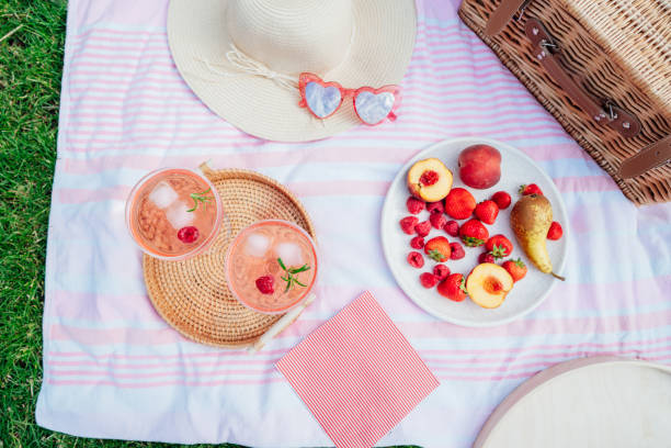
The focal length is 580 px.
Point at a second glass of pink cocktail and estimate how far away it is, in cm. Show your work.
Location: (271, 266)
Edges: (246, 305), (298, 226)
Size in the image = √((298 − 246)² + (305 − 226)²) = 95 px
True size ≈ 11.5 cm
Depth = focal length × true size / size in the image = 580 × 11.5 / 95 = 70.2 cm
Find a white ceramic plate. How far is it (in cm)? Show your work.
Location: (509, 183)
Edges: (445, 320), (507, 144)
Size in the image = √((507 − 445)² + (320 − 144)²) = 187 px
True size ≈ 24.6 cm
Depth = focal length × true size / size in the image = 580 × 24.6 / 187 = 76.3 cm
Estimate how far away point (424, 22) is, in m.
0.832
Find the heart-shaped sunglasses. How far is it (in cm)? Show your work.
Location: (337, 94)
Edges: (298, 89), (397, 107)
Size in the image = √((397 − 298)² + (107 − 89)²) = 101 px
True size ≈ 13.2 cm
Depth = focal length × true size / size in the image = 580 × 13.2 / 101 = 75.8 cm
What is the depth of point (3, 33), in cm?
89.8
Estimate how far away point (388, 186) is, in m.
0.796
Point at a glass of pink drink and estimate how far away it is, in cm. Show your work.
Location: (173, 213)
Edges: (126, 219), (220, 208)
Size in the image = √((220 − 126)² + (219 − 208)²) = 95 px
True size ≈ 11.5 cm
Depth = focal length × true size / size in the image = 580 × 11.5 / 95 = 70.2 cm
